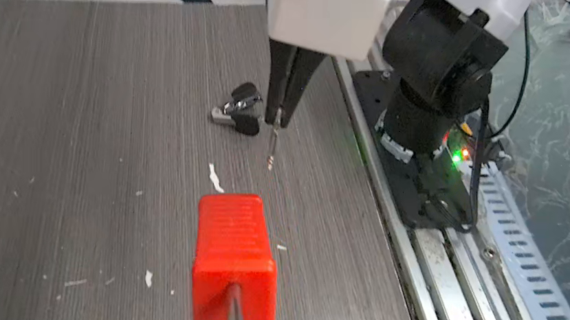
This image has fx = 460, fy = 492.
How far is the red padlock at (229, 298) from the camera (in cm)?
11.0
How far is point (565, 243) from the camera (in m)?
0.42
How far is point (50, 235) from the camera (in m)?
0.39
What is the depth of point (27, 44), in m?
0.54
